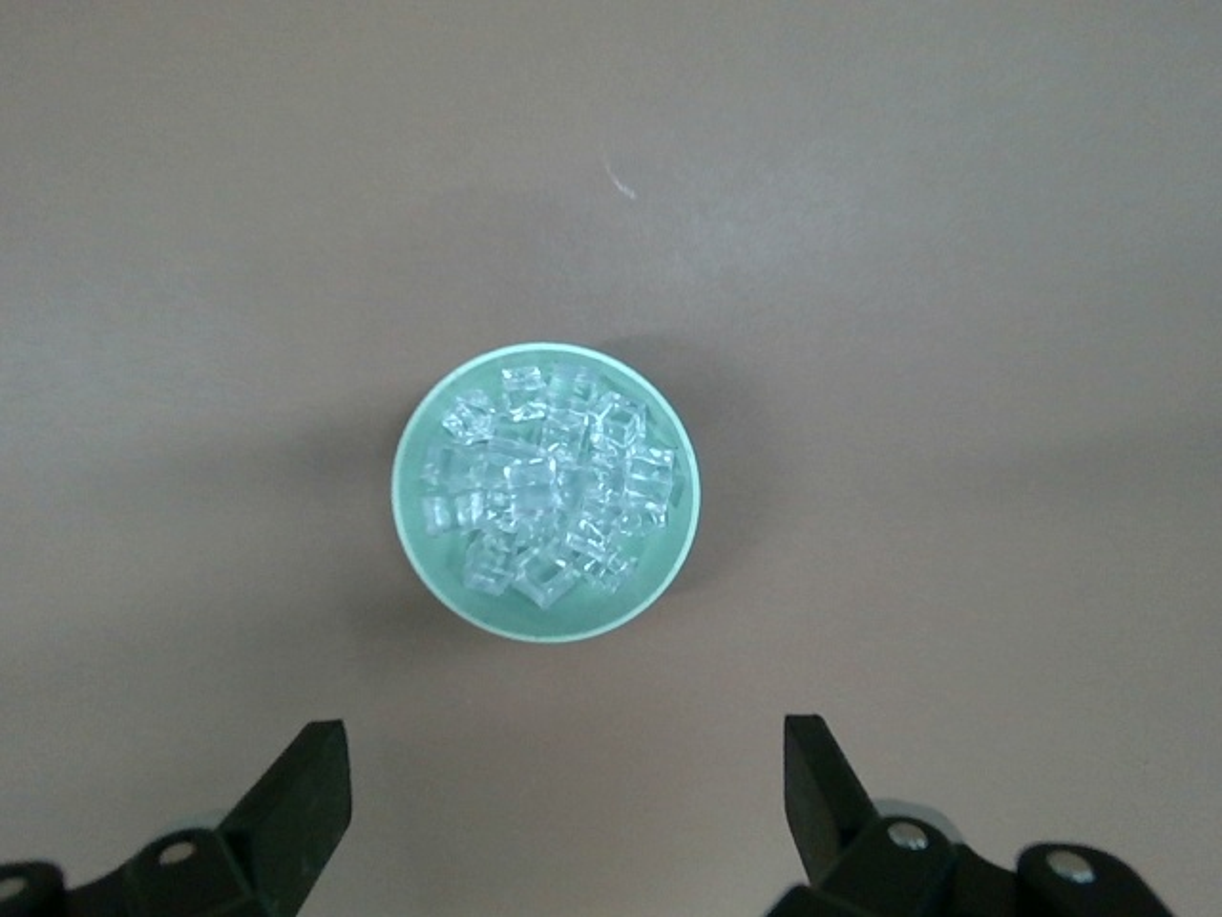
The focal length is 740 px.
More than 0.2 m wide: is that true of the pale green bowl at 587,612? No
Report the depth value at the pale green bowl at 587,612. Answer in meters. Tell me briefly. Roughly 0.344 m from the viewpoint.
